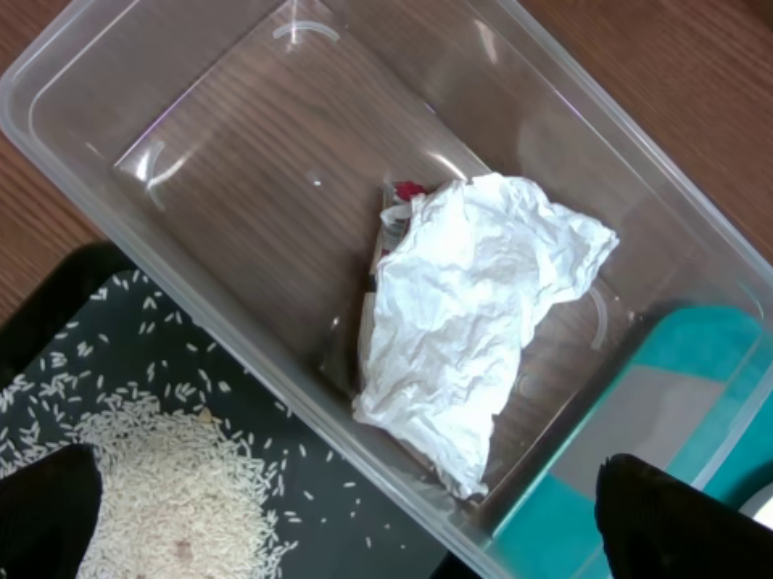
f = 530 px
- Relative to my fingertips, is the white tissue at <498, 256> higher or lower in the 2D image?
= higher
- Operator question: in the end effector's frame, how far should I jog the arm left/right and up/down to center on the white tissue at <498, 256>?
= 7.8 centimetres right; 3.3 centimetres down
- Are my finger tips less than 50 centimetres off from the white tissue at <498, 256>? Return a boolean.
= true
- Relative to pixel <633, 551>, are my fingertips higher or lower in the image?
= higher
